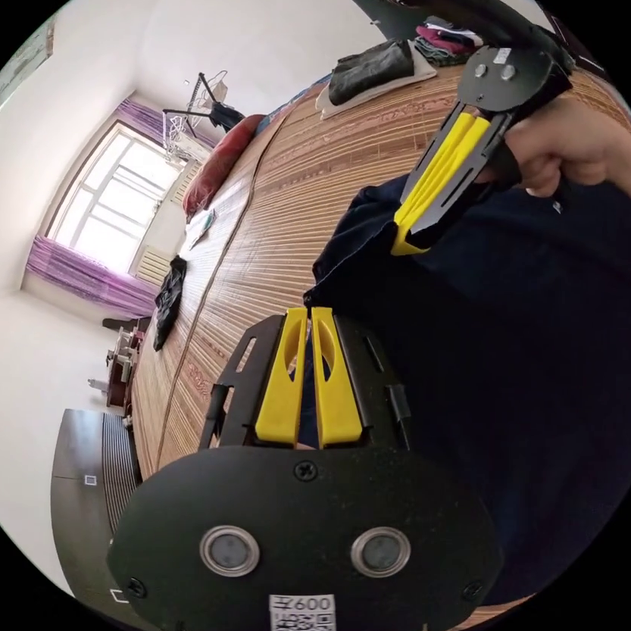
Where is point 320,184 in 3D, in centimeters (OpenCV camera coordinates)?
(1.4, -32.6, 47.6)

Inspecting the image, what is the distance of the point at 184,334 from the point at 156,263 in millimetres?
4205

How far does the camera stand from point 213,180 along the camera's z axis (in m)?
1.102

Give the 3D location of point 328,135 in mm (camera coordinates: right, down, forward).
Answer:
(45, -536, 503)

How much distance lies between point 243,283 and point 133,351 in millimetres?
2173

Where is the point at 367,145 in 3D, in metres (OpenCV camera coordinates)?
(0.127, -0.395, 0.397)

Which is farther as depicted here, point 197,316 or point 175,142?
point 175,142

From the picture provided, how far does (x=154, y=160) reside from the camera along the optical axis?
3112 mm

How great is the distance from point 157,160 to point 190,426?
5.524 meters

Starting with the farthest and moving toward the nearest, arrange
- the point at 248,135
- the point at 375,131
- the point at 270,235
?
the point at 248,135, the point at 270,235, the point at 375,131

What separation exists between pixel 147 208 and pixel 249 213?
4.716m

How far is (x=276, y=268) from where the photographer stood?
491 millimetres

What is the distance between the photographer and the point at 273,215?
22.81 inches

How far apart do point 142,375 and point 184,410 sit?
1.069 m

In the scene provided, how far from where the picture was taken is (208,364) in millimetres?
564

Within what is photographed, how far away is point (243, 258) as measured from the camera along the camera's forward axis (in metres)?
0.616

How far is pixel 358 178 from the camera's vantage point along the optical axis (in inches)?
15.54

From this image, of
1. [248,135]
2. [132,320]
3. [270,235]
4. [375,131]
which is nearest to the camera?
[375,131]

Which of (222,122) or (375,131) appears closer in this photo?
(375,131)

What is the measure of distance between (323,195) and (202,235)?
0.938m

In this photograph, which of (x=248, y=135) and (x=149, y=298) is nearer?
(x=248, y=135)

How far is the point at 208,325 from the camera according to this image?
2.079ft

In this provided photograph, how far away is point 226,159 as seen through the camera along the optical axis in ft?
3.623
